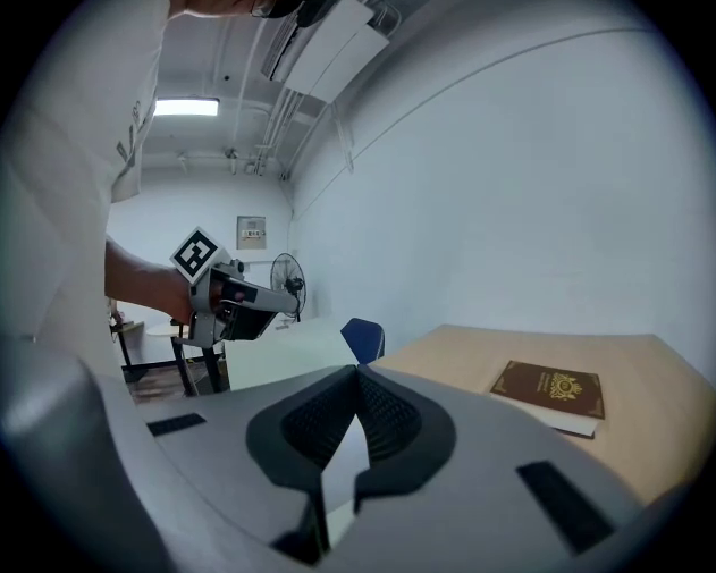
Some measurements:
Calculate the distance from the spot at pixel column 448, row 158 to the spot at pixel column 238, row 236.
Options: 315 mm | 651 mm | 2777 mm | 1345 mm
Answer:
2777 mm
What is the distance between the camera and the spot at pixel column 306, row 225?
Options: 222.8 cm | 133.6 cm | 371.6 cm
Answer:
222.8 cm
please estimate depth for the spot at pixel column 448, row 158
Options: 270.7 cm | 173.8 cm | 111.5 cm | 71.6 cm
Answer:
71.6 cm
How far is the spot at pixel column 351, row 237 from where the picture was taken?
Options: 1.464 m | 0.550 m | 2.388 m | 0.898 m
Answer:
1.464 m
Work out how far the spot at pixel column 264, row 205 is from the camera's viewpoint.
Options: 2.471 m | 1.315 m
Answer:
2.471 m
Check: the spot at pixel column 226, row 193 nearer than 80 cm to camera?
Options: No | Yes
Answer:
No
